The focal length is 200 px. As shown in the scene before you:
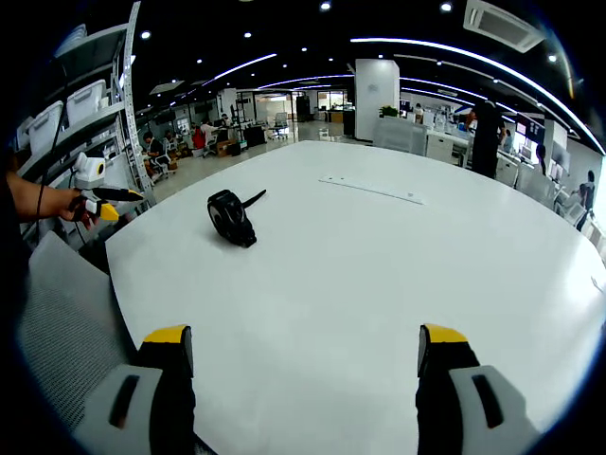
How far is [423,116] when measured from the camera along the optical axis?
395.4cm

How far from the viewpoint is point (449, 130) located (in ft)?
11.232

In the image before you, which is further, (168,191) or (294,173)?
(168,191)

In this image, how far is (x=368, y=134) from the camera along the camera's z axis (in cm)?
487.0

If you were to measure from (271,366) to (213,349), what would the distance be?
72mm

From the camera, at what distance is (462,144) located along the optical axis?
7.091 feet

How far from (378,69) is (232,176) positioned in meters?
5.740

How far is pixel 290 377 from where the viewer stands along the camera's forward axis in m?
0.164

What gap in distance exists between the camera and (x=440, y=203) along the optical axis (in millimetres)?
438

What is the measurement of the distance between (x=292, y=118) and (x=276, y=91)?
122.7 cm

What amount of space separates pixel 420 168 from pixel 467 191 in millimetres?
227

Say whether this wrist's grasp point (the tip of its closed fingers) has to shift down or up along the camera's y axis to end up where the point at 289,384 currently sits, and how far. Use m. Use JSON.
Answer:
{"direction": "down", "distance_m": 0.084}

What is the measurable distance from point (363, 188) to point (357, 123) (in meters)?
5.438

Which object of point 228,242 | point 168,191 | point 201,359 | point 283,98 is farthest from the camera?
point 283,98

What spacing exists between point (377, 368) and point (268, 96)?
7.088 m

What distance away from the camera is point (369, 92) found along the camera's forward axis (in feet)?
13.895

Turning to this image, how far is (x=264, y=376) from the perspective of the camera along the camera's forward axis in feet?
0.537

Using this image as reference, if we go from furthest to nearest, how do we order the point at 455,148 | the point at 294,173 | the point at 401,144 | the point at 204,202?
the point at 455,148 > the point at 401,144 > the point at 294,173 > the point at 204,202

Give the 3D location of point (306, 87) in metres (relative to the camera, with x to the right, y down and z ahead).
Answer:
(0.007, -4.731, 5.167)

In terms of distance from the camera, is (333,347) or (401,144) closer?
(333,347)

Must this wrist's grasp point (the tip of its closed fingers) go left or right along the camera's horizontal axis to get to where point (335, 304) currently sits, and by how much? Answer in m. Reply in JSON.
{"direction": "right", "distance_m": 0.032}

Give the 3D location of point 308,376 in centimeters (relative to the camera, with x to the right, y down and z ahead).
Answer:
(0.2, 14.0, 16.4)

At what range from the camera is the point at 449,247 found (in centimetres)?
30.1

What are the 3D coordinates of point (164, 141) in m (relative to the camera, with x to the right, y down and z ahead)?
(-3.204, -2.117, 3.331)

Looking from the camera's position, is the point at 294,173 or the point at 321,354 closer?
the point at 321,354

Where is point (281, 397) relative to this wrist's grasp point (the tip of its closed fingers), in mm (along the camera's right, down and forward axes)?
(-27, 94, 20)

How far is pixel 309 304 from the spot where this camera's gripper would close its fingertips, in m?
0.115
